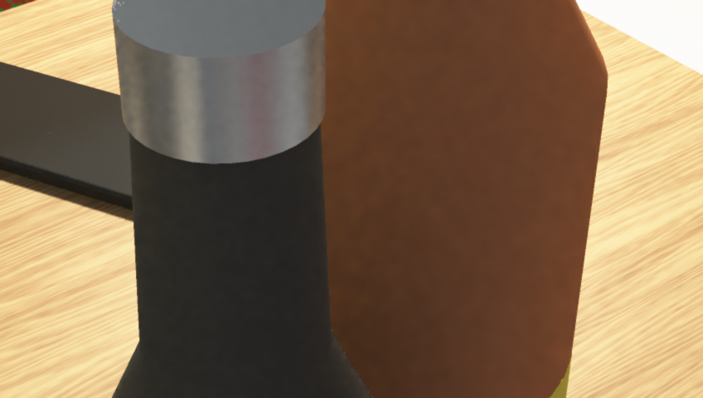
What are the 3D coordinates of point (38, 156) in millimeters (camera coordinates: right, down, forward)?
(-149, -20, 685)

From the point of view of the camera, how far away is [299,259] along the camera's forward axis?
217 mm

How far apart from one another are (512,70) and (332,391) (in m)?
0.085

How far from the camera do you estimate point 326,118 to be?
28.9cm

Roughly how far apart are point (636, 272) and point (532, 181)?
0.349 metres

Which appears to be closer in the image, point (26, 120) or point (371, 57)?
point (371, 57)

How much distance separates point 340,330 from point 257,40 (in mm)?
131

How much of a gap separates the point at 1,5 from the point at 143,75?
0.978 m

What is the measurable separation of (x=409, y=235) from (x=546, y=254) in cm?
3.6

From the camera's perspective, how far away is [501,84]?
28.8cm

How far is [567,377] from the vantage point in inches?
14.18

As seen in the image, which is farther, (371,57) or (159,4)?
(371,57)

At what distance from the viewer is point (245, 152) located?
19.9cm

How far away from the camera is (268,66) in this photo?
0.193 metres

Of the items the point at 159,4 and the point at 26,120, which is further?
the point at 26,120

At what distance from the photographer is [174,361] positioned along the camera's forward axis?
0.224 m

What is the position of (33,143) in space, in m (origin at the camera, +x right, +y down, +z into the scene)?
(-0.154, -0.027, 0.694)

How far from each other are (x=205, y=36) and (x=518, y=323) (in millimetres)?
146

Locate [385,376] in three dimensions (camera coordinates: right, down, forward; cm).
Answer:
(0.7, 3.9, 31.9)

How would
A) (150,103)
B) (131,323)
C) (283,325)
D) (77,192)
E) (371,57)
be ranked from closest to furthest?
(150,103), (283,325), (371,57), (131,323), (77,192)

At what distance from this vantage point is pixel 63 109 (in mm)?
719

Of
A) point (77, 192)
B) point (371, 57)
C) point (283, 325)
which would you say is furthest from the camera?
point (77, 192)

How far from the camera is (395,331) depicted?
0.311 m
